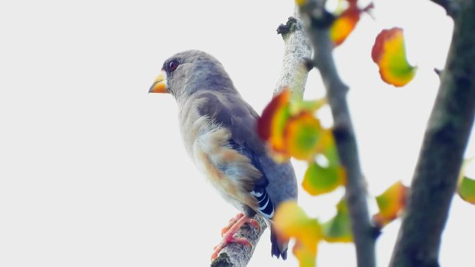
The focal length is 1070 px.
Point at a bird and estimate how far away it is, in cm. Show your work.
Position in the image: (226, 143)
Endpoints: (180, 52), (286, 256)
Size in pixels = sqrt((286 - 180)**2 + (256 - 52)**2) = 230 px
Physical size ~ 16.3 cm
Depth = focal length * physical size / size in pixels = 1070 * 16.3 / 230 = 75.8 cm
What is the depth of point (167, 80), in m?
0.883
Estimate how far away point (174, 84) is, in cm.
87.1
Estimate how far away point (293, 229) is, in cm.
35.6
